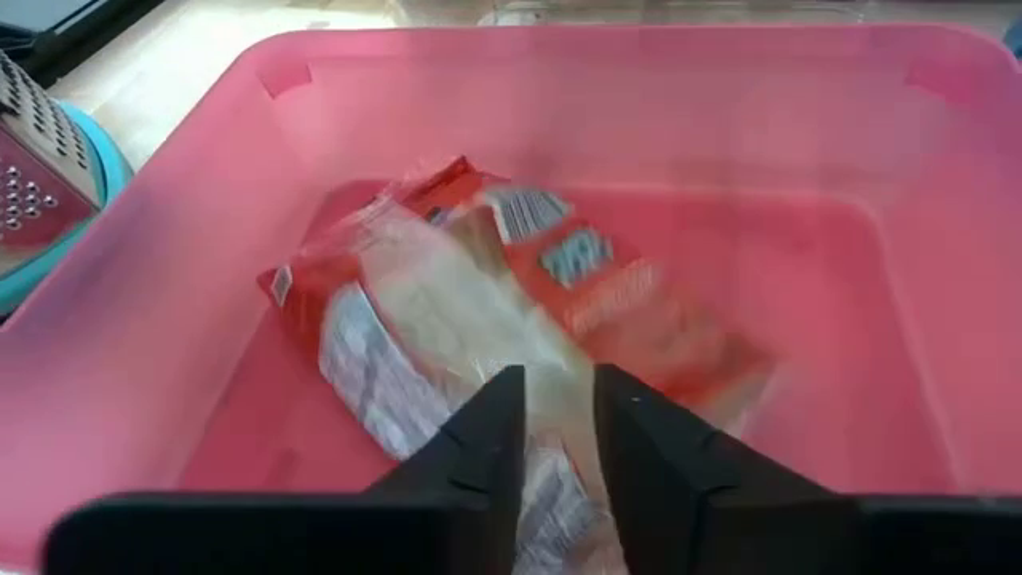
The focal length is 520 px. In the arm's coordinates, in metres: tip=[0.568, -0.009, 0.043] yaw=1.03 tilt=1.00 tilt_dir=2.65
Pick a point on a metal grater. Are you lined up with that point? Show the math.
Metal grater: at (51, 198)
Where the gripper would land, going straight down: (563, 414)
Gap right in the image ≈ -0.189 m
Gap up in the image ≈ 0.095 m
Image right, in the arm's axes = (cos(yaw), sin(yaw)) = (cos(1.03), sin(1.03)) = (0.515, 0.857)
Image up, in the arm's axes = (-sin(yaw), cos(yaw)) = (-0.857, 0.515)
Move = gap right × image right + gap up × image up = -0.189 × (0.515, 0.857) + 0.095 × (-0.857, 0.515) = (-0.179, -0.113) m
New position = tip + move = (0.568, -0.009) + (-0.179, -0.113) = (0.389, -0.122) m
Length of the move = √((-0.179)² + (-0.113)²) = 0.212 m
Lined up (within 0.02 m)? 0.212 ≥ 0.02, so no
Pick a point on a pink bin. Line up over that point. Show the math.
Pink bin: at (792, 154)
Where the gripper would land, going straight down: (563, 414)
Gap right in the image ≈ 0.089 m
Gap up in the image ≈ 0.104 m
Image right, in the arm's axes = (cos(yaw), sin(yaw)) = (cos(1.03), sin(1.03)) = (0.515, 0.857)
Image up, in the arm's axes = (-sin(yaw), cos(yaw)) = (-0.857, 0.515)
Move = gap right × image right + gap up × image up = 0.089 × (0.515, 0.857) + 0.104 × (-0.857, 0.515) = (-0.043, 0.130) m
New position = tip + move = (0.568, -0.009) + (-0.043, 0.130) = (0.525, 0.121) m
Length of the move = √((-0.043)² + 0.130²) = 0.137 m
Lined up to begin with (within 0.02 m)? 0.137 ≥ 0.02, so no
